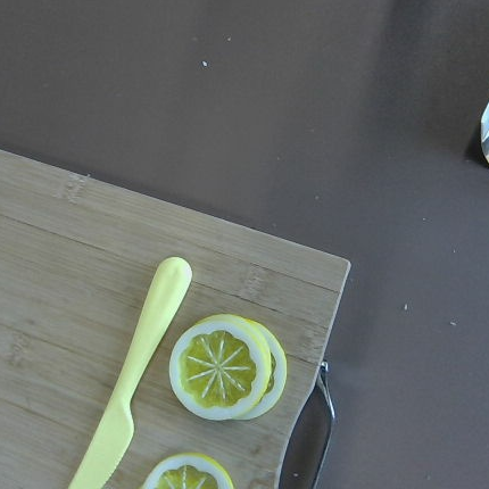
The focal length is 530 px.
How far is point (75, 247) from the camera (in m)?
0.345
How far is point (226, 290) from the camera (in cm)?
32.7
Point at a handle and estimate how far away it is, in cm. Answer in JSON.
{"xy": [171, 281], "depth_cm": 32.4}
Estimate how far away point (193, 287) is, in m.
0.331
